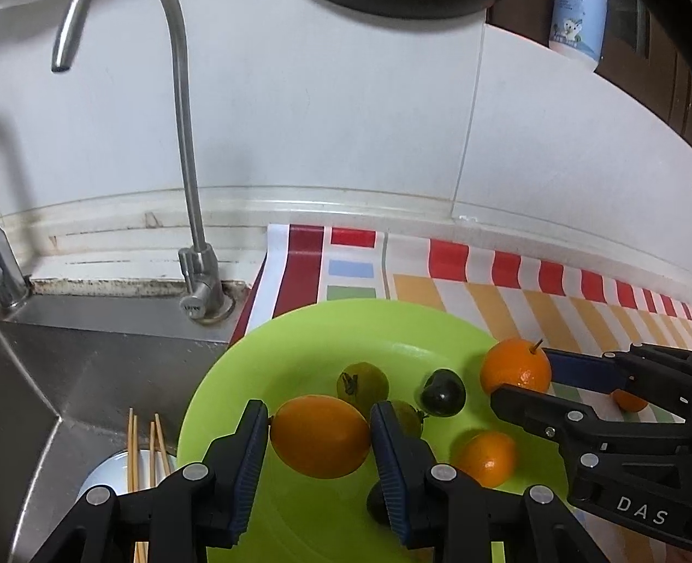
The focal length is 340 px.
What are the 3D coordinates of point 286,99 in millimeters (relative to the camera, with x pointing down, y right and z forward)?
(-160, -48, 259)

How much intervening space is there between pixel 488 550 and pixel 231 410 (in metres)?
0.148

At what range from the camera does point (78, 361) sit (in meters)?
0.256

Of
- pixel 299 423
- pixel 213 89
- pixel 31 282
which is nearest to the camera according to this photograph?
pixel 299 423

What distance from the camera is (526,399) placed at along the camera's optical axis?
129 millimetres

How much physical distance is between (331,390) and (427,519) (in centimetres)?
13.4

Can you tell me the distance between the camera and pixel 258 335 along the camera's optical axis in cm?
20.1

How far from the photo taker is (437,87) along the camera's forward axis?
25.3cm

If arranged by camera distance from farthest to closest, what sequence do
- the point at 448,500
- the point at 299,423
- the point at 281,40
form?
the point at 281,40 → the point at 299,423 → the point at 448,500

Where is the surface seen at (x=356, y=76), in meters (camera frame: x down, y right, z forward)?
(-0.176, 0.012, 0.249)

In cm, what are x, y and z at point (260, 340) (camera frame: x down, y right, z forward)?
(3.6, -5.3, 19.9)

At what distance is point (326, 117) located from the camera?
0.271 meters

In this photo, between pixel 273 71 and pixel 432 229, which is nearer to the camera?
pixel 273 71

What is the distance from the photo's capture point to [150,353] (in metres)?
0.249

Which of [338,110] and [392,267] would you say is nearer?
[338,110]

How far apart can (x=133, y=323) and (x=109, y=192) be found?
16.3 cm

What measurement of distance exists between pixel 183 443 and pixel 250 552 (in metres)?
0.063

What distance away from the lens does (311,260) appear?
0.312 m

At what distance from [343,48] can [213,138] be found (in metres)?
0.142

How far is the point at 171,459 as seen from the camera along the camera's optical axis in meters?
0.267

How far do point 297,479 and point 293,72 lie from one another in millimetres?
296

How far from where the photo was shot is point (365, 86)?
0.835ft

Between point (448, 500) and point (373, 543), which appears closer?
point (448, 500)
